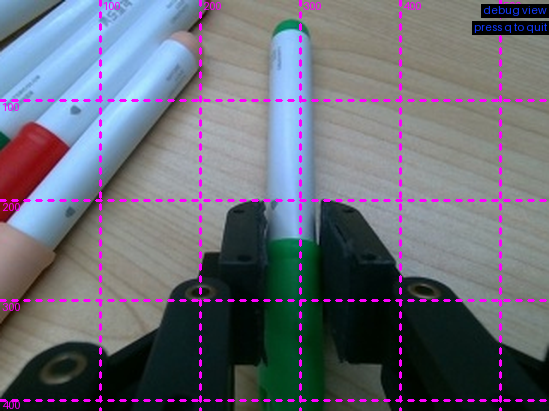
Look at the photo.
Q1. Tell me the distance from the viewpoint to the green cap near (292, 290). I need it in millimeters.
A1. 83 mm

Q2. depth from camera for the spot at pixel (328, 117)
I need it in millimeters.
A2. 138 mm

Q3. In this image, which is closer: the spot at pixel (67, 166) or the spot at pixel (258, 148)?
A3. the spot at pixel (67, 166)

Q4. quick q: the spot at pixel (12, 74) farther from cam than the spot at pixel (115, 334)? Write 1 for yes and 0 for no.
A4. 1

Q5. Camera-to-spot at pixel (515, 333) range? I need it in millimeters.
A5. 109 mm

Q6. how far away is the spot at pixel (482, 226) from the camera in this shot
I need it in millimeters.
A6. 122 mm

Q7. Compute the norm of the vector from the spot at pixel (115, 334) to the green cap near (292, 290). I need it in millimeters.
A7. 56 mm

